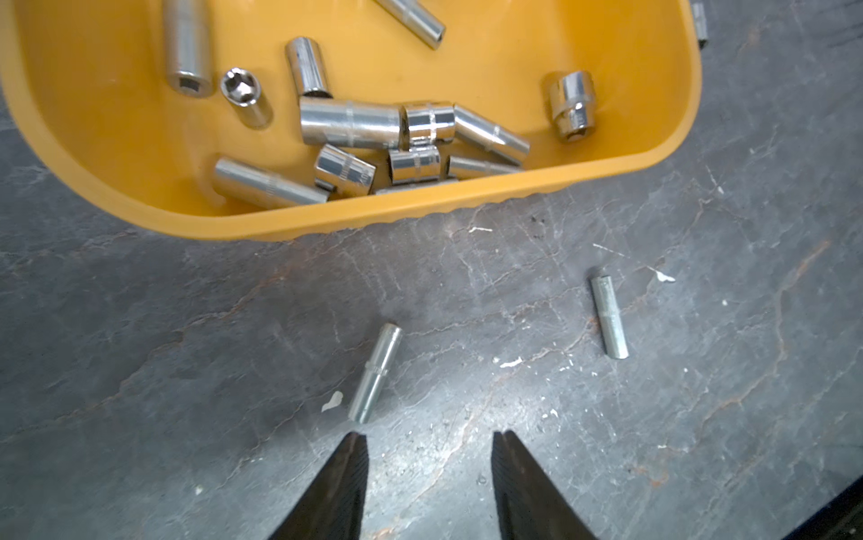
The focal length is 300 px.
* **gripper advance to level with the loose socket at pixel (375,372):** 55 millimeters
* **the loose socket at pixel (375,372) left-right relation to gripper:** left
